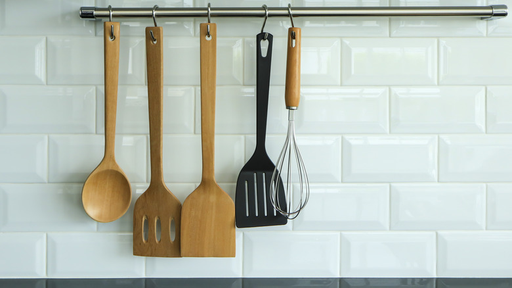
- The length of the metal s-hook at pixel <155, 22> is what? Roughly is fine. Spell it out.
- Six centimetres
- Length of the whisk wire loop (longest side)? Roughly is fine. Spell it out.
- Seventeen centimetres
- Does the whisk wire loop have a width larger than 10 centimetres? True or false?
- False
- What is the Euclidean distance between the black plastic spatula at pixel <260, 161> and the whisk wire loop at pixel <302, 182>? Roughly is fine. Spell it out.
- Eight centimetres
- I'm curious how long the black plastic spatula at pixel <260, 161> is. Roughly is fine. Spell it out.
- Twenty-nine centimetres
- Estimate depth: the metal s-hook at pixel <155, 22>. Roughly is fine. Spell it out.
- Ninety-two centimetres
